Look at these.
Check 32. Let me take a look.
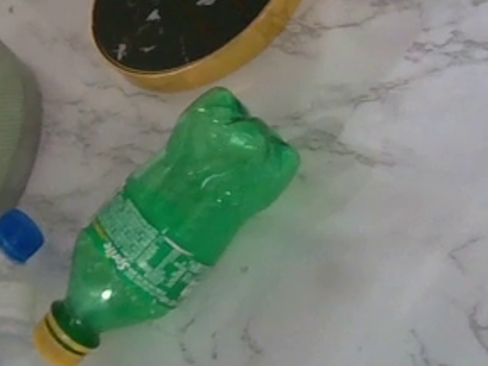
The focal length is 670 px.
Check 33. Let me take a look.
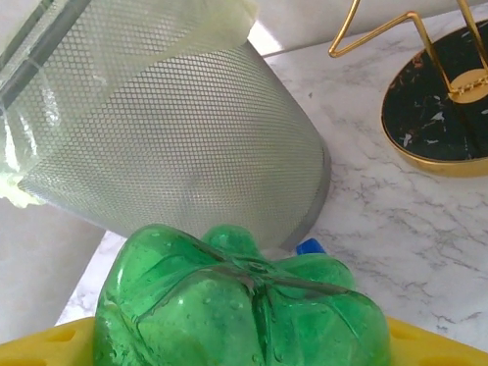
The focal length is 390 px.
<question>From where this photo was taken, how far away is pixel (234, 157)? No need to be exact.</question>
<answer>approximately 304 mm</answer>
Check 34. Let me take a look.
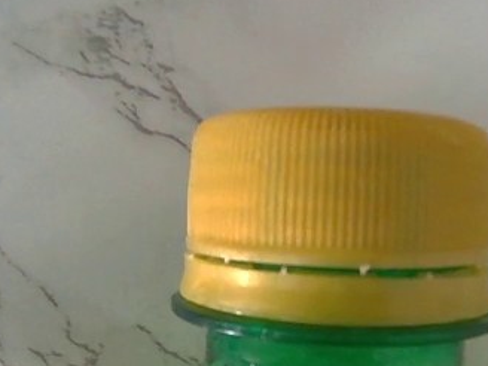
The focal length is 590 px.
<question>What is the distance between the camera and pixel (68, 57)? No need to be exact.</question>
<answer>approximately 93 mm</answer>
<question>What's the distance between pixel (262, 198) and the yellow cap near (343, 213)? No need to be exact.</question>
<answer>approximately 10 mm</answer>
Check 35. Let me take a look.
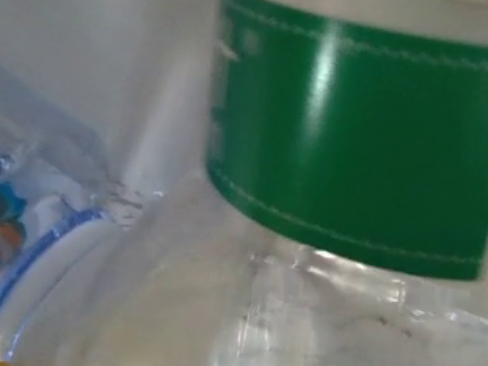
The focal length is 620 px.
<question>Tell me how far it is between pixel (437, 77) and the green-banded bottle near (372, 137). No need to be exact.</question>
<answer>approximately 10 mm</answer>
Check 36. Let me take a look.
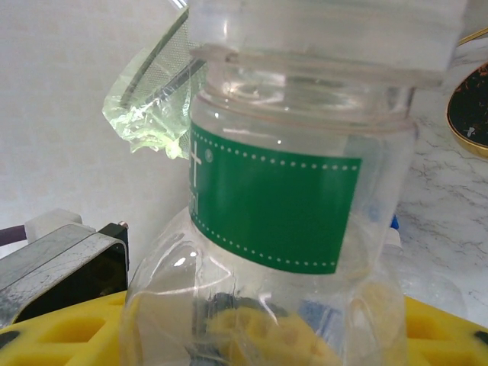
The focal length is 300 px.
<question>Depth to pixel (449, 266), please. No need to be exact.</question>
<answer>approximately 290 mm</answer>
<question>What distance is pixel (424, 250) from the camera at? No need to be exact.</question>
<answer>approximately 313 mm</answer>
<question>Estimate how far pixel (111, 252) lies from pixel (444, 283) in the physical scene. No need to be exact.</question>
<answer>approximately 308 mm</answer>
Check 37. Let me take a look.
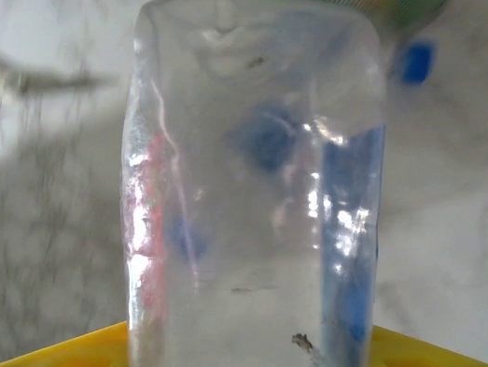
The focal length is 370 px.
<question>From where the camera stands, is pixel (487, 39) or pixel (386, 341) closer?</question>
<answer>pixel (386, 341)</answer>
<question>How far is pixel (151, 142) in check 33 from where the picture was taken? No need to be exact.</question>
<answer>approximately 260 mm</answer>
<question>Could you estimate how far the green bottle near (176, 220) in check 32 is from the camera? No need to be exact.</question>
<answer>approximately 309 mm</answer>
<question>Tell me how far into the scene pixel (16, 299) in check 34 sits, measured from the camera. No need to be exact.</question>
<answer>approximately 94 mm</answer>
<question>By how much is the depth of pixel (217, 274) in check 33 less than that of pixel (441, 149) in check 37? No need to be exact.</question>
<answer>200 mm</answer>
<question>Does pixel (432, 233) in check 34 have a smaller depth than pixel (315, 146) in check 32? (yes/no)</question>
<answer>yes</answer>
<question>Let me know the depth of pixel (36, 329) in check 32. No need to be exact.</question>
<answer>approximately 339 mm</answer>
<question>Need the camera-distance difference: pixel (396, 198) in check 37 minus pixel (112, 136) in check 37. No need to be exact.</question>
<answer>approximately -56 mm</answer>
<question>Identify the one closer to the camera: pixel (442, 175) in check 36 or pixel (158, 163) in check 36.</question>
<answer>pixel (442, 175) in check 36</answer>
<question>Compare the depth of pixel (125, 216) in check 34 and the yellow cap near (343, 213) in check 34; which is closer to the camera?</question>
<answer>the yellow cap near (343, 213) in check 34</answer>
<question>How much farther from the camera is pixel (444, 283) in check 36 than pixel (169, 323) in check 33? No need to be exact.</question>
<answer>215 mm</answer>
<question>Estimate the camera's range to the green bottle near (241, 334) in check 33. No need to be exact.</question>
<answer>approximately 70 mm</answer>
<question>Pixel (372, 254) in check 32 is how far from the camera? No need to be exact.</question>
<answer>approximately 317 mm</answer>
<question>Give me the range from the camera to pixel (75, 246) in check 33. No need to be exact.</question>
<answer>approximately 696 mm</answer>
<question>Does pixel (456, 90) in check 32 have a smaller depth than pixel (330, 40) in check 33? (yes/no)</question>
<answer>yes</answer>
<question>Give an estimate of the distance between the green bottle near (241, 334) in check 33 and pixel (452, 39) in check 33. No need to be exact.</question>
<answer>approximately 392 mm</answer>
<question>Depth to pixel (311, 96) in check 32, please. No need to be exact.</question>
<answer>approximately 365 mm</answer>
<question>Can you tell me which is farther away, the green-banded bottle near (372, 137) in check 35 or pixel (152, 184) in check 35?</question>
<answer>pixel (152, 184) in check 35</answer>
